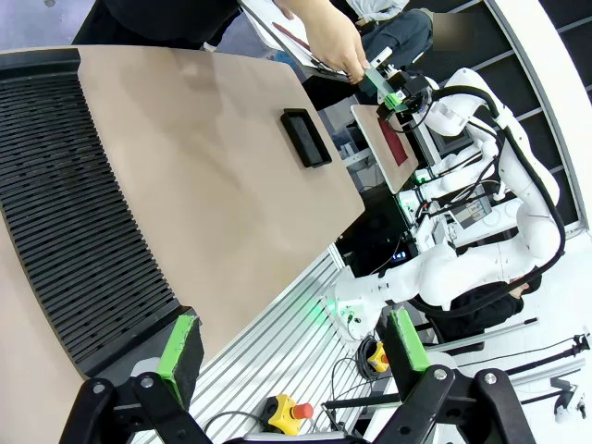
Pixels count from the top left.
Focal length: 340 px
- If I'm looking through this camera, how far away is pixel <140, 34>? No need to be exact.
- 63 centimetres
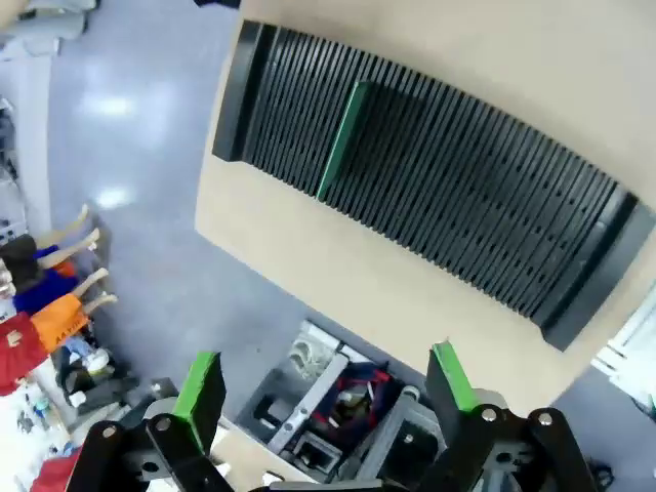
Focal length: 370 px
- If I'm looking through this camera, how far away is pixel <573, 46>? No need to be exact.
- 26 centimetres
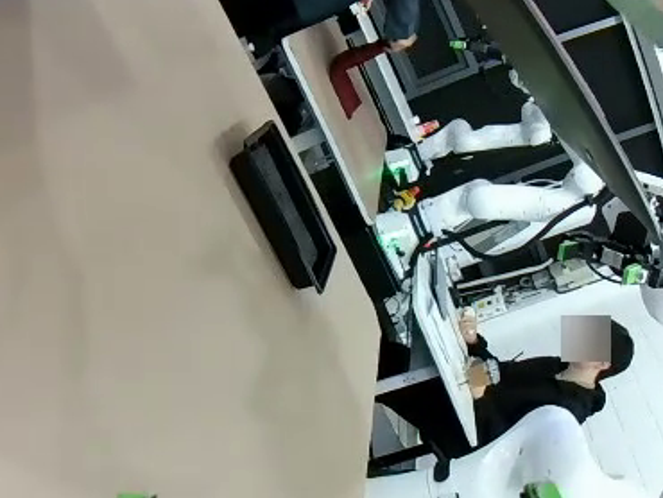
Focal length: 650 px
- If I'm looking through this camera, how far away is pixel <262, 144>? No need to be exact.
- 75 centimetres
